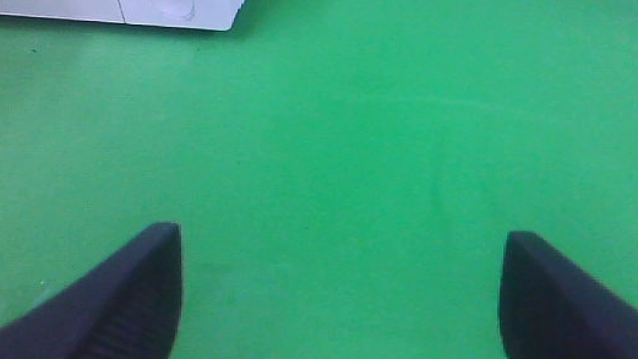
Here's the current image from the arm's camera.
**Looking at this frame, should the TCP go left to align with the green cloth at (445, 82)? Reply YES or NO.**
NO

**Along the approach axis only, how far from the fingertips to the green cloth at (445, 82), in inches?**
15.2 inches

